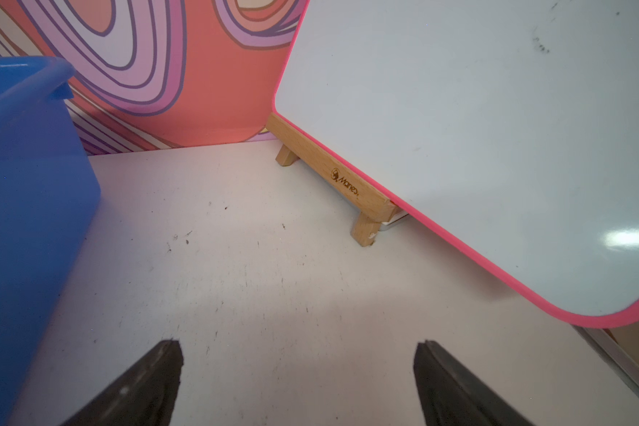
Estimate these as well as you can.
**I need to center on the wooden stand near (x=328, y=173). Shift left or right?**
Right for the wooden stand near (x=328, y=173).

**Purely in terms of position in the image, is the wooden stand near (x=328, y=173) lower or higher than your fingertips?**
The wooden stand near (x=328, y=173) is higher in the image.

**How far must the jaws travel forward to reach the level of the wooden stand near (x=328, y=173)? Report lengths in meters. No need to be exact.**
Looks like 0.18 m.

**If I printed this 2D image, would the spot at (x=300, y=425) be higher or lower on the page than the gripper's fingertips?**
In the 2D image, the spot at (x=300, y=425) appears lower than the gripper's fingertips.

